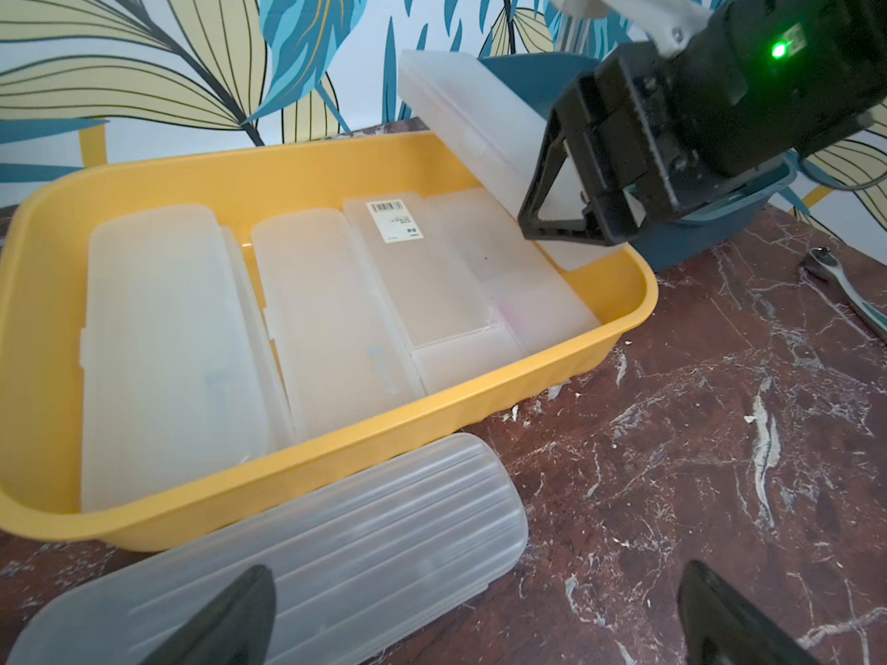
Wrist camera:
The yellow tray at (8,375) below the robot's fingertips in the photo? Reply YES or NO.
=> NO.
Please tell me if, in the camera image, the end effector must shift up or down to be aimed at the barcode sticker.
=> Up, toward the barcode sticker.
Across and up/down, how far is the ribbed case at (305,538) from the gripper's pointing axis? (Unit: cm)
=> Move 8.4cm left and 8.1cm down.
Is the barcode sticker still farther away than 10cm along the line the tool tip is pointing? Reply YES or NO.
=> YES
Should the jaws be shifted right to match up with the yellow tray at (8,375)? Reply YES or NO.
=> NO
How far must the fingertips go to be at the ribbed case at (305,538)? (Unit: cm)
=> approx 14.0cm
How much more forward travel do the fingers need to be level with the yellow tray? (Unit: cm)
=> Around 8.9cm forward.
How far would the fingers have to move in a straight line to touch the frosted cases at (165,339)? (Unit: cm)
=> roughly 21.7cm
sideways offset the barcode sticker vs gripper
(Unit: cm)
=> 6.6cm left, more or less.
